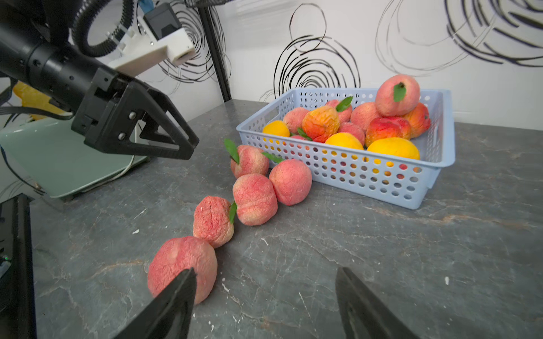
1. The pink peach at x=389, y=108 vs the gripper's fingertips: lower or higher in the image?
higher
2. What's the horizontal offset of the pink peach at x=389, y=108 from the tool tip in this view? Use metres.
right 0.220 meters
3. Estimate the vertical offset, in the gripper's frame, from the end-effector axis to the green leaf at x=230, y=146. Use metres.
down 0.032 meters
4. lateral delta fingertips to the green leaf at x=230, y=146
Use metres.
left 0.065 meters
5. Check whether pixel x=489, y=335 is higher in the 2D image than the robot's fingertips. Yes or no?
no
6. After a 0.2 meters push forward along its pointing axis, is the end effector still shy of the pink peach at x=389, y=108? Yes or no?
yes
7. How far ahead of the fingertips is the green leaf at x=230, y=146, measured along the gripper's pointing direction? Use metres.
0.260 meters
